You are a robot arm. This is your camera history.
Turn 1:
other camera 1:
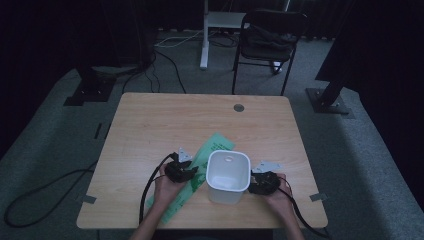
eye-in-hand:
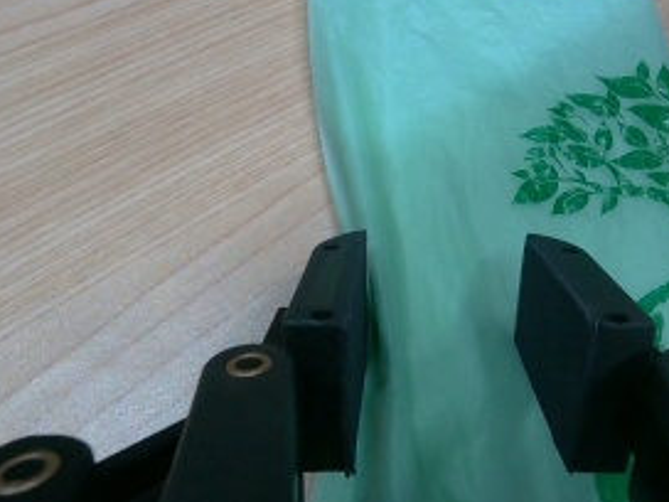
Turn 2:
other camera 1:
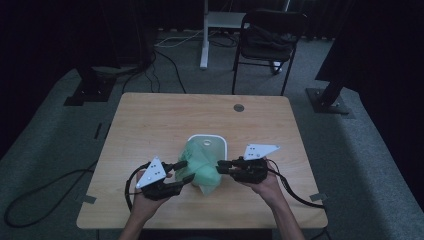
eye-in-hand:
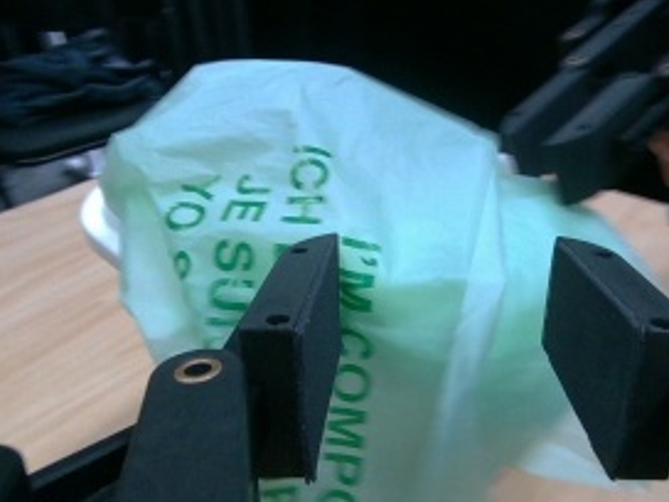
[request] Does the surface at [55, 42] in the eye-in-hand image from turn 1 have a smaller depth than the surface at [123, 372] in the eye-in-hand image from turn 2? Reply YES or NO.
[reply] YES
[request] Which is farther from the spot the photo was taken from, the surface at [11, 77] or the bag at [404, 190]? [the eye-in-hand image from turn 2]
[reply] The surface at [11, 77]
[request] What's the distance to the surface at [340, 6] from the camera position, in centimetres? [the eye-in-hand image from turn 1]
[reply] 15.5 cm
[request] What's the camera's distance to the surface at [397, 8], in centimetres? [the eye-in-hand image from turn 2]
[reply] 134.8 cm
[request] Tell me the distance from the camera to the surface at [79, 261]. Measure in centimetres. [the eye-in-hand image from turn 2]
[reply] 43.4 cm
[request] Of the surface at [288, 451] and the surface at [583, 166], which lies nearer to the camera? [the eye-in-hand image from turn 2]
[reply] The surface at [288, 451]
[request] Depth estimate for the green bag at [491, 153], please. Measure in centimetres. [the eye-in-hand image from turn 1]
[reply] 12.9 cm
